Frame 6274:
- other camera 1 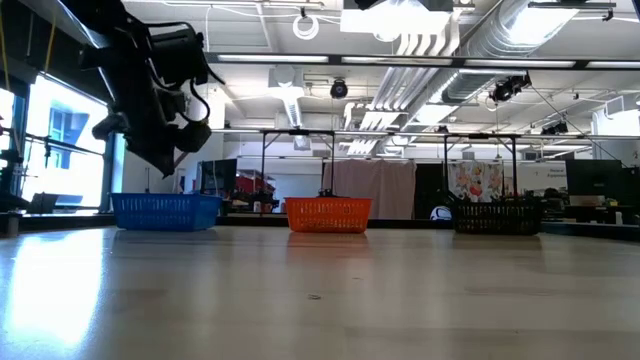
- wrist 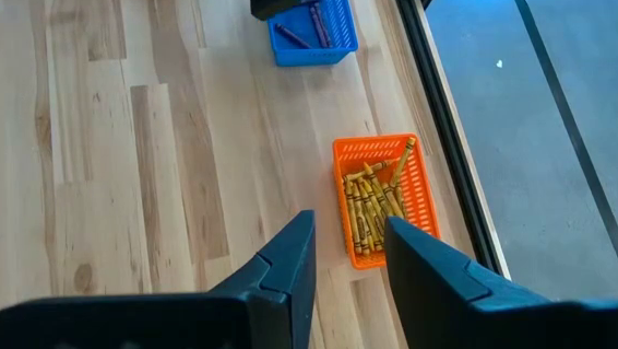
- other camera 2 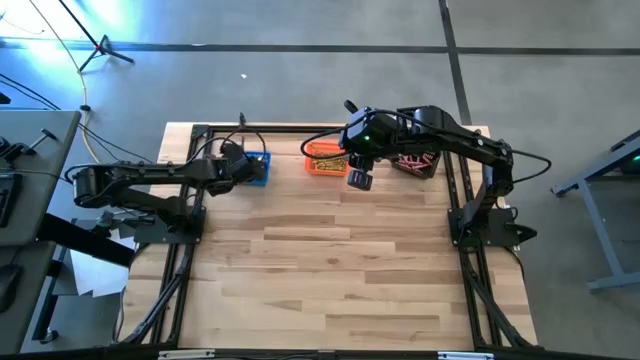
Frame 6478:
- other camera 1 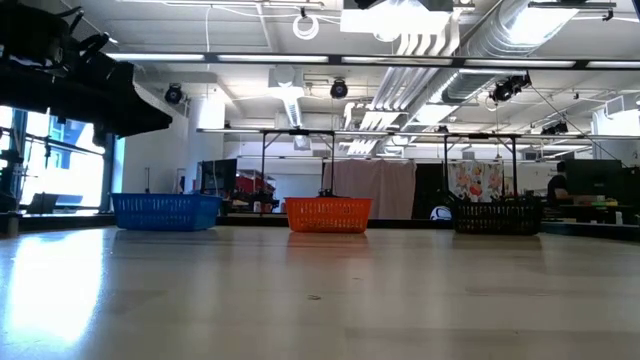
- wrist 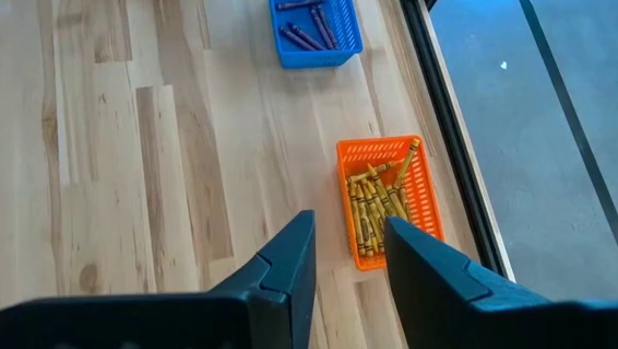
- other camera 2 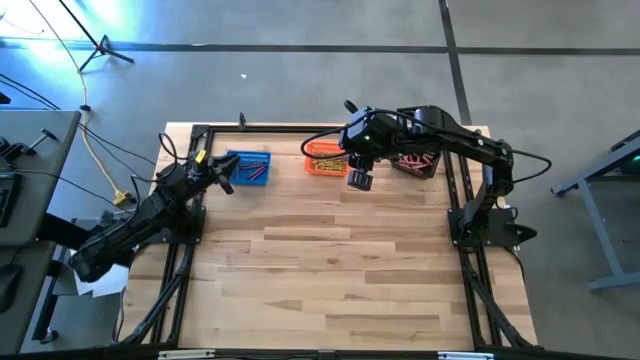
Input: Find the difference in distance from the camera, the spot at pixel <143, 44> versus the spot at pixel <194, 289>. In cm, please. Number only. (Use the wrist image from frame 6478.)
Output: 6.3
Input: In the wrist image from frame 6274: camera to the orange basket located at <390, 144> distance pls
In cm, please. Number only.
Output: 44.4
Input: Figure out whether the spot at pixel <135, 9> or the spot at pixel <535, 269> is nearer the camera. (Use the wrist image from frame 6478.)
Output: spot at pixel <135, 9>
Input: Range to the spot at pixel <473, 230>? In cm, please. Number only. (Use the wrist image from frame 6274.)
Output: 48.0
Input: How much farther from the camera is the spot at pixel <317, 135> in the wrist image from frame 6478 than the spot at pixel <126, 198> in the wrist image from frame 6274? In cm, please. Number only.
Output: 6.5
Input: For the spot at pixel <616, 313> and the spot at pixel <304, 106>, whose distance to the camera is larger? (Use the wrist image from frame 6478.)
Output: spot at pixel <304, 106>
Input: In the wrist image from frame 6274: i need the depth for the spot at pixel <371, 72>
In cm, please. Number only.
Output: 52.2
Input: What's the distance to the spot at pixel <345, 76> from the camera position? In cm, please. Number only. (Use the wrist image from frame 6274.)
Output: 51.3
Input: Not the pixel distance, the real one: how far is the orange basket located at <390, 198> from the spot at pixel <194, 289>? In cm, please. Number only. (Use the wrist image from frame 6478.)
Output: 26.0
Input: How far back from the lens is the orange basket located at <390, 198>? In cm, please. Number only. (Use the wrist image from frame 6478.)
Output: 45.8
